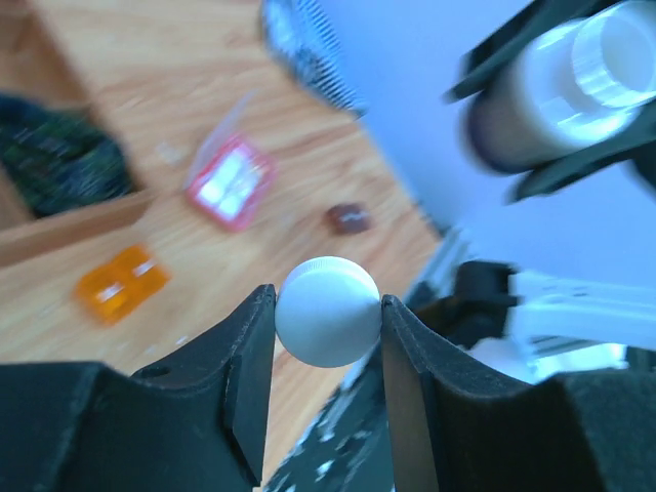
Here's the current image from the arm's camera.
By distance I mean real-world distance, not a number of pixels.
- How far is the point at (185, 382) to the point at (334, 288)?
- About 0.076 m apart.
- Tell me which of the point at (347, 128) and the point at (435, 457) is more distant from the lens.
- The point at (347, 128), I'd say.
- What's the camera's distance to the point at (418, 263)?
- 0.635 m from the camera.
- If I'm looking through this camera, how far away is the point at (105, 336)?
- Around 0.294 m.
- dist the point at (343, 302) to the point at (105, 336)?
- Roughly 0.238 m.
